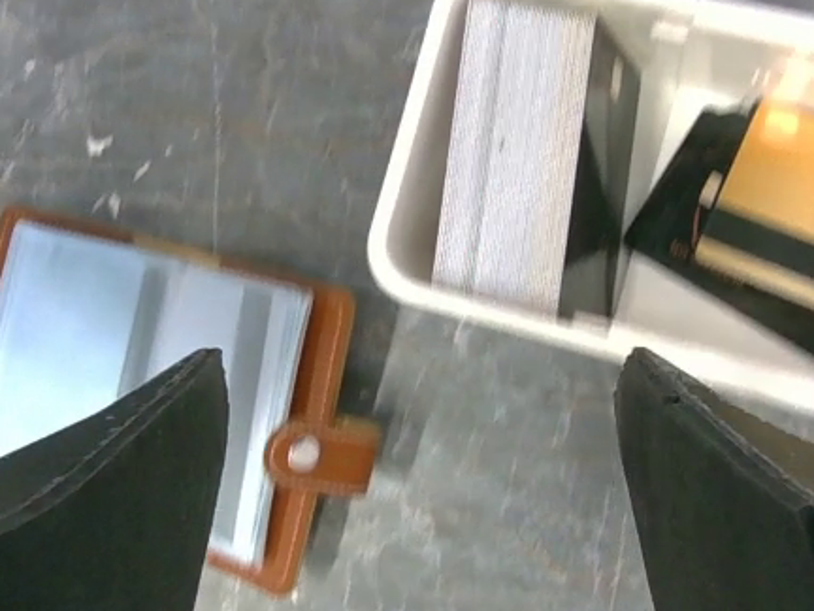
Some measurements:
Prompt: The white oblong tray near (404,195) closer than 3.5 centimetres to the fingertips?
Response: No

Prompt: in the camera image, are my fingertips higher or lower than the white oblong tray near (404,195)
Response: Lower

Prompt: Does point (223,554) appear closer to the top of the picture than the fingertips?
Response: No

